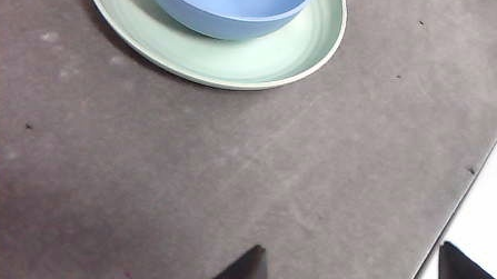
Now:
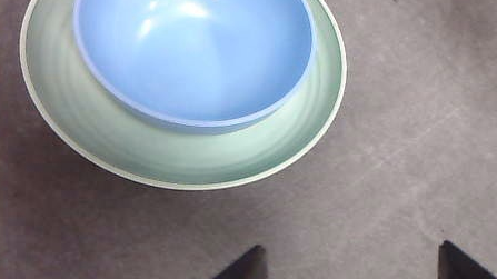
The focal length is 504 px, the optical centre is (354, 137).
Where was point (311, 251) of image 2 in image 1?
[185, 267]
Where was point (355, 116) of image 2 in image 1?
[214, 119]
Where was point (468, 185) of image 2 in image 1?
[339, 168]
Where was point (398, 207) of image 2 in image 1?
[272, 203]
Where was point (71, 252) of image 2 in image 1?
out of view
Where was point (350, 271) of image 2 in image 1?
hidden
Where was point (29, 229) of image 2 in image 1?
out of view
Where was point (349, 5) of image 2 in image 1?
hidden
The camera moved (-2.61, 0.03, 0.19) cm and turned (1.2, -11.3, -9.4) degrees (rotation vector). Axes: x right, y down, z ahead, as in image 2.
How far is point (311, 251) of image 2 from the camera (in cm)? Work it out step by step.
Same point in image 1: (185, 267)
Lens distortion: small
Without the rotation = (185, 267) rotated by (-1.2, 11.3, 9.4) degrees = (270, 252)
Shift in x = 270 - 311 = -41 px
Pixels from centre = 270 - 354 = -84 px
Depth = (focal length * move right - pixels from centre * move ahead) / shift = (504 * (-2.61) - (-84) * 0.19) / (-41) = (-1315.44 - (-15.96)) / (-41) = -1299.48 / (-41) = 31.7 cm
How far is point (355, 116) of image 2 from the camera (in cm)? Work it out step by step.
Same point in image 1: (214, 119)
Lens distortion: small
Without the rotation = (214, 119) rotated by (-1.2, 11.3, 9.4) degrees = (320, 116)
Shift in x = 320 - 355 = -35 px
Pixels from centre = 320 - 354 = -34 px
Depth = (focal length * move right - pixels from centre * move ahead) / shift = (504 * (-2.61) - (-34) * 0.19) / (-35) = (-1315.44 - (-6.46)) / (-35) = -1308.98 / (-35) = 37.4 cm
